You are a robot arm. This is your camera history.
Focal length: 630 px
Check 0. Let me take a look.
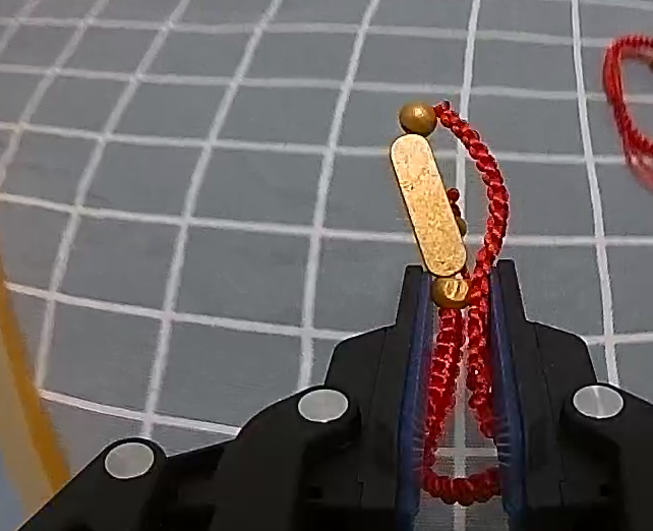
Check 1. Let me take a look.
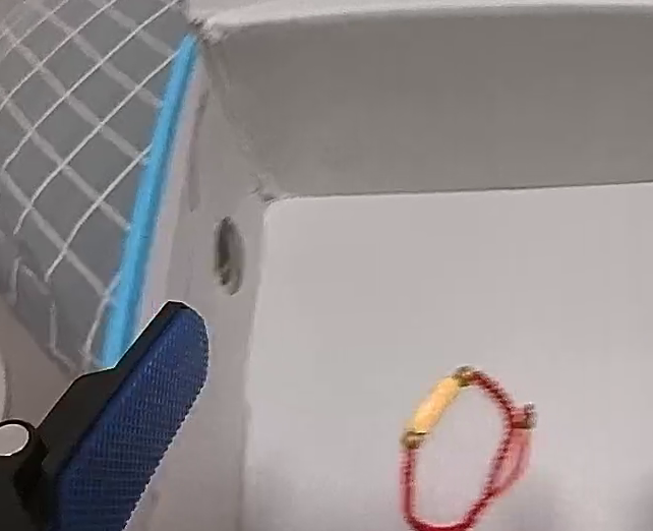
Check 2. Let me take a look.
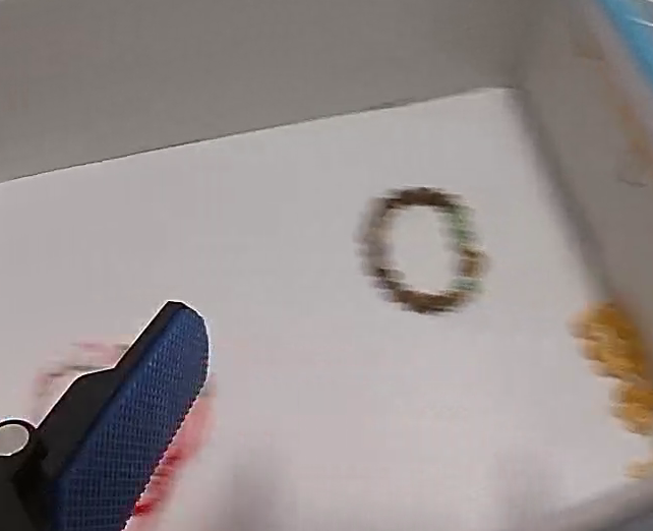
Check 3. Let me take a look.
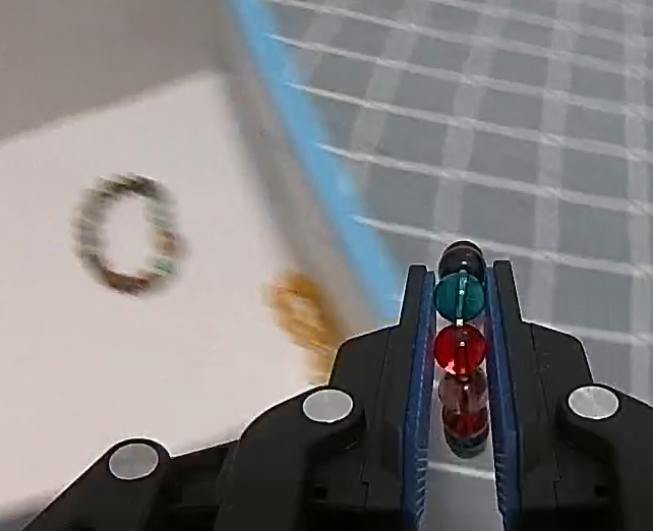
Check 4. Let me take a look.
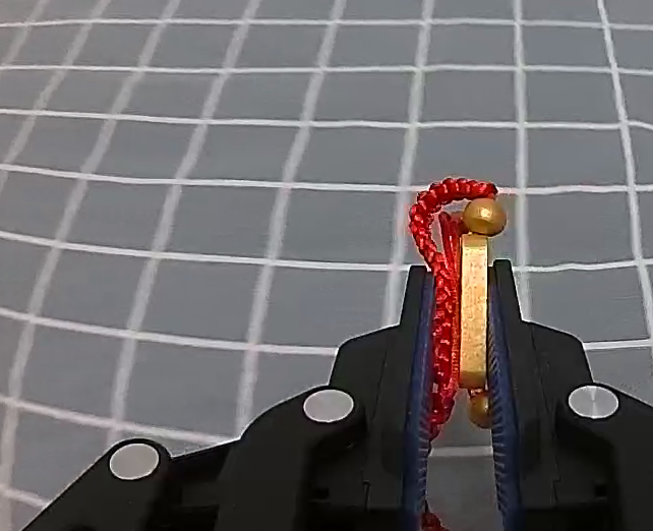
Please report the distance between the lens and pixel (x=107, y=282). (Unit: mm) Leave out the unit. 255
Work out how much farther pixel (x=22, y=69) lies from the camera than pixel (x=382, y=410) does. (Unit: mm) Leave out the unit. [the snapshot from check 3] 217
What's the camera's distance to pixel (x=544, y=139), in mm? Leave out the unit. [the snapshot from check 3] 326
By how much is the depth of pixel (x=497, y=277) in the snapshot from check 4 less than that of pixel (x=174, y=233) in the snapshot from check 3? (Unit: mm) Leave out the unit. 199
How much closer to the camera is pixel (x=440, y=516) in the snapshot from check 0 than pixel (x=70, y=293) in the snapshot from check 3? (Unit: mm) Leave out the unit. 124
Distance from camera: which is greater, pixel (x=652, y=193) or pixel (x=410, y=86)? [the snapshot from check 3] pixel (x=410, y=86)
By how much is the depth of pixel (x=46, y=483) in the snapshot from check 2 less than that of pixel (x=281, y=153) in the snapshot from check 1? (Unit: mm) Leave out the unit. 224
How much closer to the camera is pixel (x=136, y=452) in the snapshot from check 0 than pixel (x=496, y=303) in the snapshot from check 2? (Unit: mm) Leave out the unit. 203
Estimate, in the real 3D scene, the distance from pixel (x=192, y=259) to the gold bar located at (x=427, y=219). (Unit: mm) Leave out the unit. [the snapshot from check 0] 126
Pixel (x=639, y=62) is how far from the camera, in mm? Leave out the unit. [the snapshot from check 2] 194
